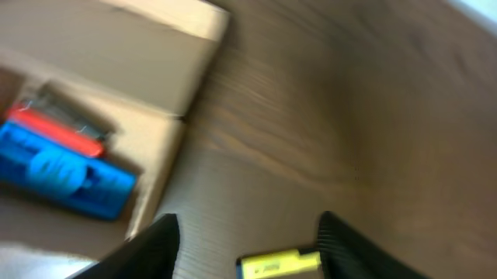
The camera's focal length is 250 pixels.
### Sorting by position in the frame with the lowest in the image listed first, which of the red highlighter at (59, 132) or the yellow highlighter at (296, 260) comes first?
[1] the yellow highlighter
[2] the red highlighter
1

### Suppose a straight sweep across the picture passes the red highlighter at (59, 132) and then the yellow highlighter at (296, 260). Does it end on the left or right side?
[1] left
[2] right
2

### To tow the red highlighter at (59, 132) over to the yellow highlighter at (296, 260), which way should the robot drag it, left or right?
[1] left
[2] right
2

